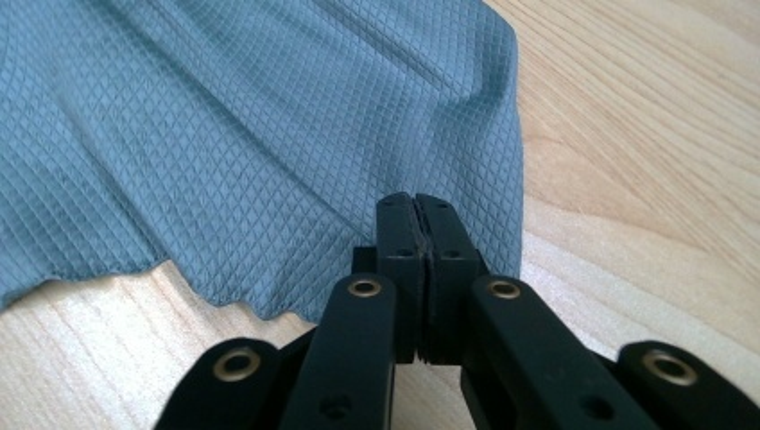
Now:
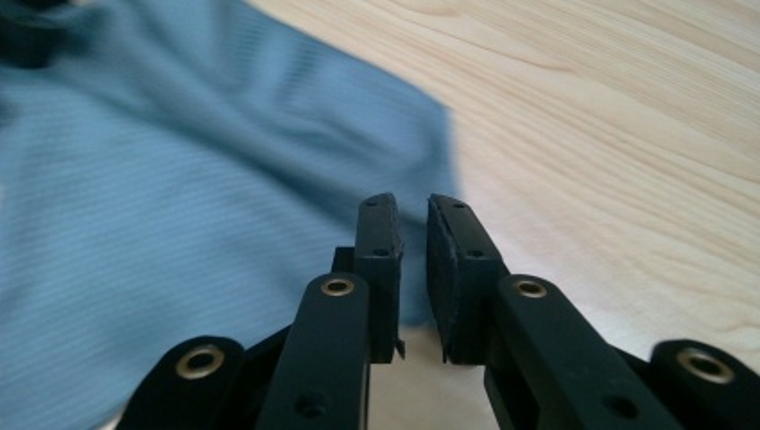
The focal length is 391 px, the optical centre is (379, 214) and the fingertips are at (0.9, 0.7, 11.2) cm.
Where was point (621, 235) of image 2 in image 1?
[716, 174]
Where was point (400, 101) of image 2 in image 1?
[463, 14]
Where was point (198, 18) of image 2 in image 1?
out of view
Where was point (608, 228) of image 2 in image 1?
[703, 165]
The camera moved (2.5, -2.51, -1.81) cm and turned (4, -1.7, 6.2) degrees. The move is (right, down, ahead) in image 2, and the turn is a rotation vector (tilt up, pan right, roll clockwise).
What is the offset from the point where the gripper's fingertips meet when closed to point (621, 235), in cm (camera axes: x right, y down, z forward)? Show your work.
Same point in image 1: (716, 174)
Lens distortion: small
With the camera's turn undone = (716, 174) rotated by (-4, 1.7, -6.2) degrees = (729, 163)
Parallax in x = 729 − 621 = 108 px
Pixels from centre = 729 − 379 = 350 px
Depth = (focal length × move right − pixels from centre × move ahead) ÷ parallax = (391 × 2.5 − 350 × (-1.81)) ÷ 108 = (977.5 − (-633.5)) ÷ 108 = 1611 ÷ 108 = 14.9 cm
Right of the camera = (x − centre x) × depth ÷ focal length = (621 − 379) × 14.9 ÷ 391 = 9.2 cm
Down from the camera = (y − centre y) × depth ÷ focal length = (235 − 214) × 14.9 ÷ 391 = 0.8 cm
Offset = (right, down, depth) − fingertips = (9.2, 0.8, 14.9) − (0.9, 0.7, 11.2) = (8.3, 0.1, 3.7) cm
Between the fingers? no
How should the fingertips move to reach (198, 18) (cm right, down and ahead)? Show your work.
Same point in image 1: out of view, so can't triangulate
Depth ≈ 17.6 cm
Right of the camera = (x − centre x) × depth ÷ focal length = (198 − 379) × 17.6 ÷ 391 = -8.1 cm
Down from the camera = (y − centre y) × depth ÷ focal length = (18 − 214) × 17.6 ÷ 391 = -8.8 cm
Offset = (right, down, depth) − fingertips = (-8.1, -8.8, 17.6) − (0.9, 0.7, 11.2) = (-9.0, -9.5, 6.4) cm
Between the fingers? no
